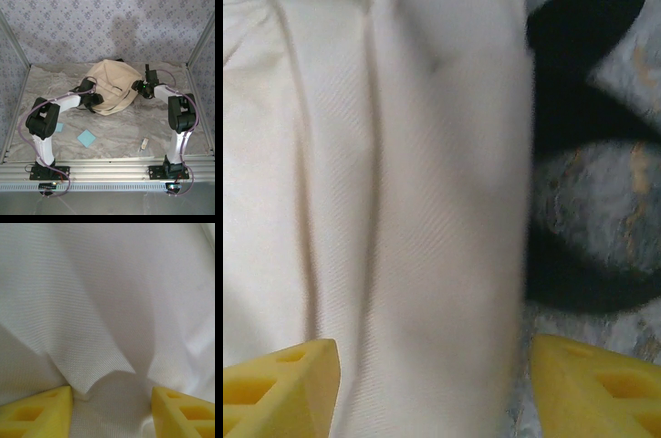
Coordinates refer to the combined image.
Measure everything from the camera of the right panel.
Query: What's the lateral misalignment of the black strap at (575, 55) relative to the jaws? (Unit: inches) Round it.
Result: From here, 2in right.
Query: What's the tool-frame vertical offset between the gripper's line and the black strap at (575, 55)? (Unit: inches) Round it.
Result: Approximately 3in up.
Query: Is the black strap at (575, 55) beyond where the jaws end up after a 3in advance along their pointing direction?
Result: Nope
